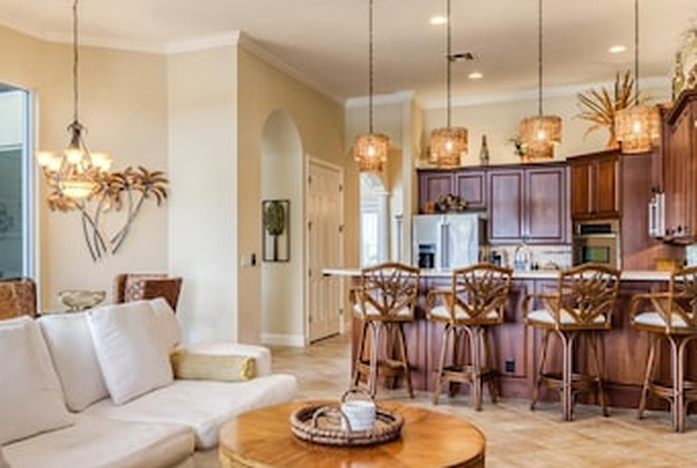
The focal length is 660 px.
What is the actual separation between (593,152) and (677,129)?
2697 millimetres

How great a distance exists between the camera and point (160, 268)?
264 inches

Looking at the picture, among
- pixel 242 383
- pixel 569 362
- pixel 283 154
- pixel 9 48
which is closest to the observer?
pixel 242 383

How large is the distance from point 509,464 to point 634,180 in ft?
16.6

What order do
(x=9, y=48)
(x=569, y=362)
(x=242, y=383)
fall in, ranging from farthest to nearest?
(x=9, y=48) → (x=569, y=362) → (x=242, y=383)

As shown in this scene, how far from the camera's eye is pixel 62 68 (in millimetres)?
6382

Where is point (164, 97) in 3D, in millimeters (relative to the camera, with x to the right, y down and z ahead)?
(-1920, -1412, 6797)

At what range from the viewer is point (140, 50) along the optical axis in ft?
22.0

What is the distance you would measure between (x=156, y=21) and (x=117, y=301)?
8.62 feet

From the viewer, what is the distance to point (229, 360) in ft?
11.8

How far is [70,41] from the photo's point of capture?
6408 millimetres

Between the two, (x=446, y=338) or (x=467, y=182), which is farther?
(x=467, y=182)

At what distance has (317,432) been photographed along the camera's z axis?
2286 mm

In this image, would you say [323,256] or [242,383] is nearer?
[242,383]

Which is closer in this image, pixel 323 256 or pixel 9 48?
pixel 9 48

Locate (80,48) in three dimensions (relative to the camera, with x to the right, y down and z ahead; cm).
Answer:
(-268, -185, 649)

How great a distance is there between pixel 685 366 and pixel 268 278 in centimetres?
478

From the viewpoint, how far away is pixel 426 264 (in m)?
8.84

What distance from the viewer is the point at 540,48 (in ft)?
23.4

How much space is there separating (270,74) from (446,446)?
18.7 ft

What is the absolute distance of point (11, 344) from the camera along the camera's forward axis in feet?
8.63

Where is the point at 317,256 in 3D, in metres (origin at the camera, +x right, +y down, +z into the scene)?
(-0.42, 0.30, 8.55)

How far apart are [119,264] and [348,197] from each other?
154 inches
